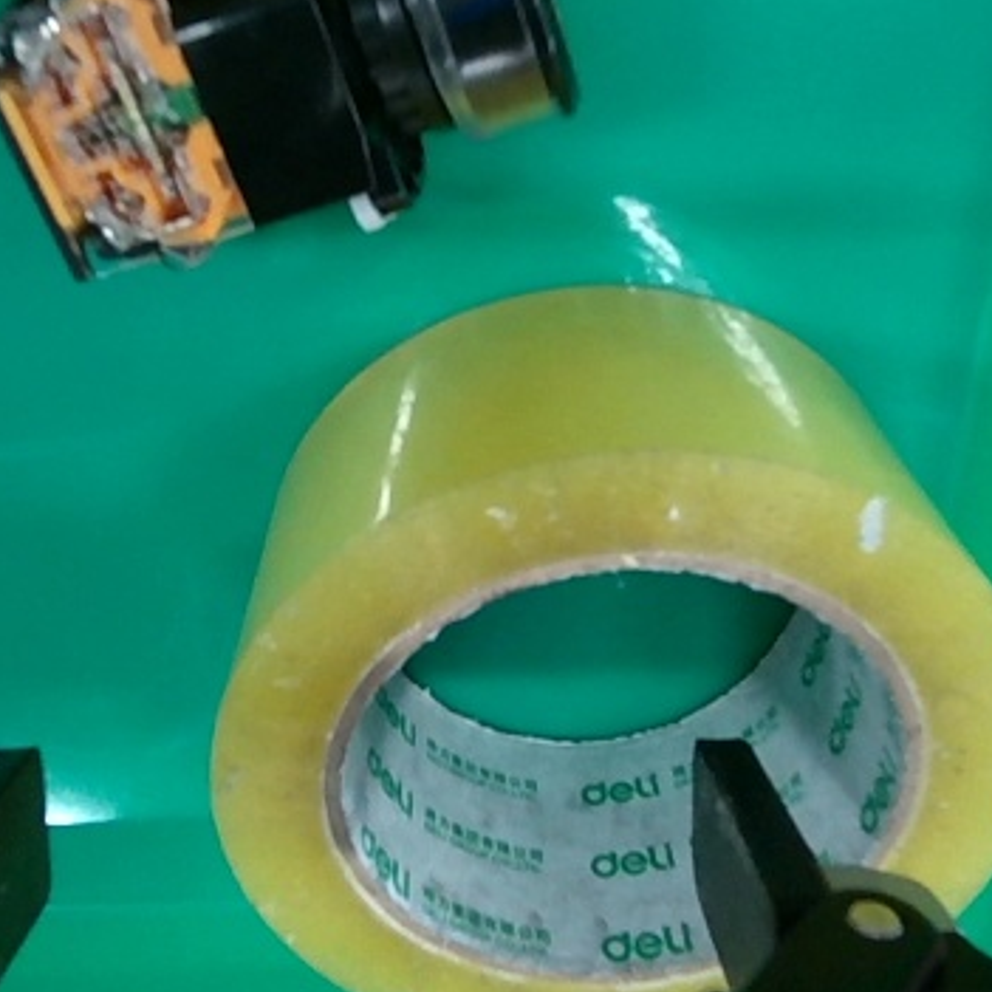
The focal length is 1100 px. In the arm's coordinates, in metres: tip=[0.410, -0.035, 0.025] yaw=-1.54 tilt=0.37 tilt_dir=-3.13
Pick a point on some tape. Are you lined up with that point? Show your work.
Tape: at (623, 651)
Spot straight below the gripper: (375, 765)
Error right in the picture ≈ 0.042 m
Error up in the picture ≈ -0.007 m (measured parallel to the ground, though from here the point appears above the landing spot)
Picture right, in the arm's axes = (cos(yaw), sin(yaw)) = (cos(-1.54), sin(-1.54)) = (0.031, -1.000)
Picture up, in the arm's axes = (-sin(yaw), cos(yaw)) = (1.000, 0.031)
Move = error right * picture right + error up * picture up = 0.042 * (0.031, -1.000) + (-0.007) * (1.000, 0.031) = (-0.006, -0.042) m
Target = tip + move = (0.410, -0.035) + (-0.006, -0.042) = (0.404, -0.077) m
Length of the move = sqrt((-0.006)^2 + (-0.042)^2) = 0.042 m
Lined up (within 0.02 m)? 0.042 >= 0.02, so no
